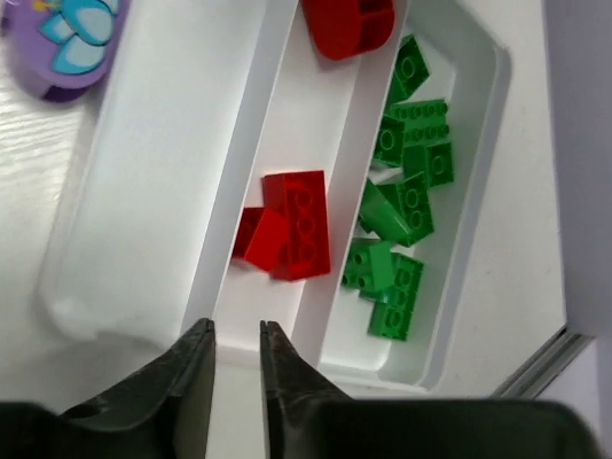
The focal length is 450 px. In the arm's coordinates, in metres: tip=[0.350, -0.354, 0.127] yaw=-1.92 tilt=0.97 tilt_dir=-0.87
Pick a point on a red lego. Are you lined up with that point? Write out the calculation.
Red lego: pixel (297, 194)
Spot straight below the gripper: (125, 297)
Offset right in the picture ≈ 0.096 m
Offset up in the picture ≈ 0.056 m
Picture right, in the arm's axes = (cos(yaw), sin(yaw)) = (cos(-1.92), sin(-1.92)) = (-0.342, -0.940)
Picture up, in the arm's axes = (-sin(yaw), cos(yaw)) = (0.940, -0.342)
Move = offset right × picture right + offset up × picture up = 0.096 × (-0.342, -0.940) + 0.056 × (0.940, -0.342) = (0.020, -0.109) m
Target = tip + move = (0.350, -0.354) + (0.020, -0.109) = (0.370, -0.463) m
Distance to move = √(0.020² + (-0.109)²) = 0.111 m
Lined up (within 0.02 m)? 0.111 ≥ 0.02, so no
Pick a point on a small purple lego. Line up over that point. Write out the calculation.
Small purple lego: pixel (62, 40)
Spot straight below the gripper: (125, 297)
Offset right in the picture ≈ -0.035 m
Offset up in the picture ≈ 0.111 m
Picture right, in the arm's axes = (cos(yaw), sin(yaw)) = (cos(-1.92), sin(-1.92)) = (-0.342, -0.940)
Picture up, in the arm's axes = (-sin(yaw), cos(yaw)) = (0.940, -0.342)
Move = offset right × picture right + offset up × picture up = -0.035 × (-0.342, -0.940) + 0.111 × (0.940, -0.342) = (0.116, -0.005) m
Target = tip + move = (0.350, -0.354) + (0.116, -0.005) = (0.466, -0.359) m
Distance to move = √(0.116² + (-0.005)²) = 0.116 m
Lined up before the move (within 0.02 m)? 0.116 ≥ 0.02, so no
